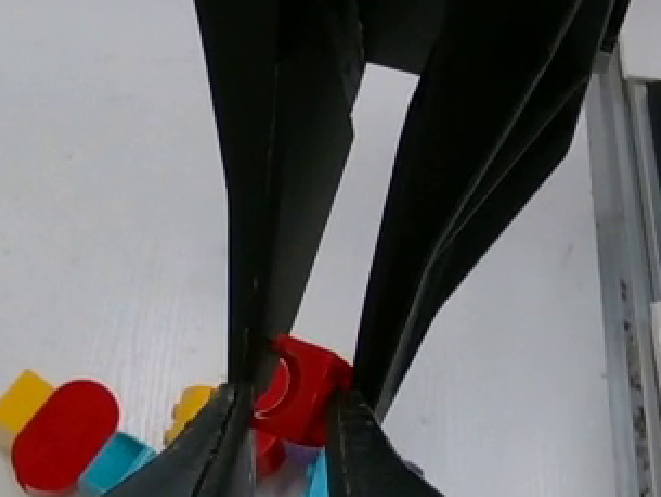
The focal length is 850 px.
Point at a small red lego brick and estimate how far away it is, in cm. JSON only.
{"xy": [306, 376], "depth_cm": 15.3}
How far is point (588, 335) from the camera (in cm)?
54.7
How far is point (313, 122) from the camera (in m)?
0.149
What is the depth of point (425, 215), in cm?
13.3
